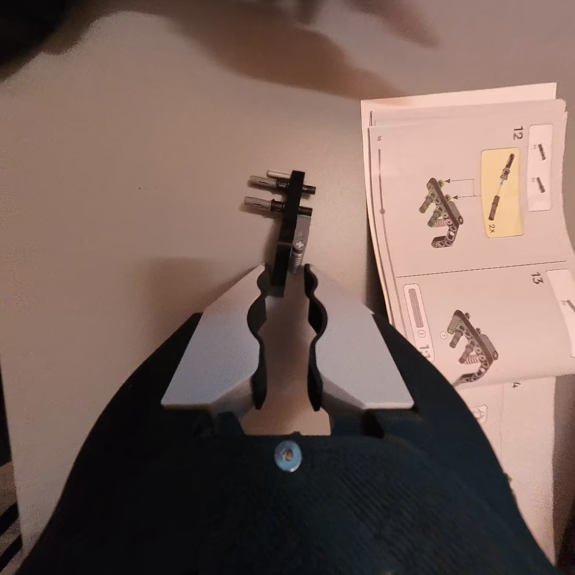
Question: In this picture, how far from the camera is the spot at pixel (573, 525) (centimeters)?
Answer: around 19.8 cm

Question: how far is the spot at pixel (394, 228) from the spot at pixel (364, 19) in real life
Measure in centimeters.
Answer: around 12.3 cm

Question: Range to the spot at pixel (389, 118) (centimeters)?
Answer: around 15.1 cm

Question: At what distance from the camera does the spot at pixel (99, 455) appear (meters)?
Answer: around 0.053 m

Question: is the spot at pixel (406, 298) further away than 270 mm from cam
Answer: no

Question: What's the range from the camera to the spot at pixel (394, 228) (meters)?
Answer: around 0.157 m

